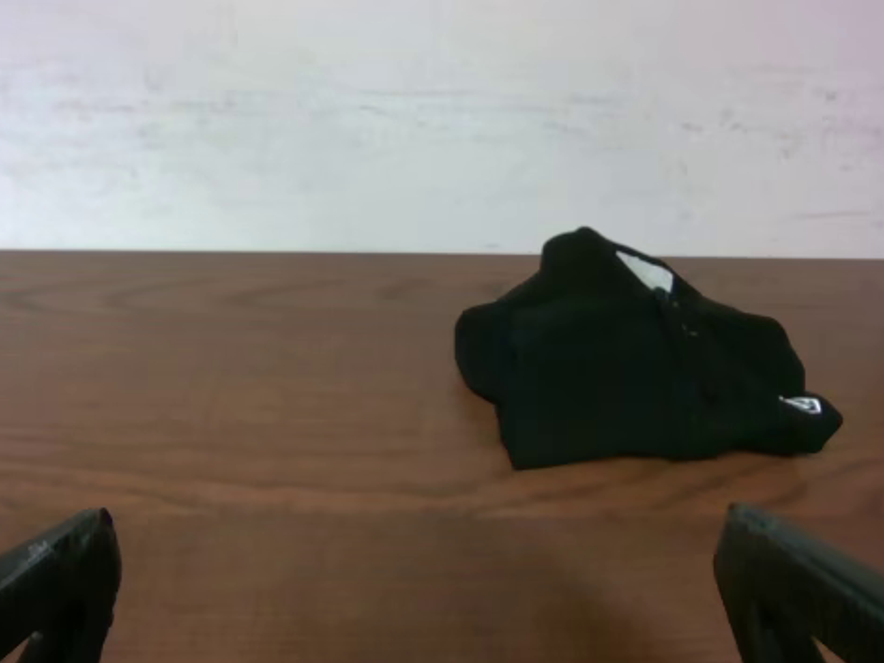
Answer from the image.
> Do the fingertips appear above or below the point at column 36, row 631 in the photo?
above
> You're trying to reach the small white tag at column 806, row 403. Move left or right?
right
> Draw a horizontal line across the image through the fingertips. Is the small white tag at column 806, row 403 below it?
no
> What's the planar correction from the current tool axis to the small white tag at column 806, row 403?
0.223 meters to the right / 0.107 meters down
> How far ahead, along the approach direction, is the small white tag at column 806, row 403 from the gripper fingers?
0.226 meters
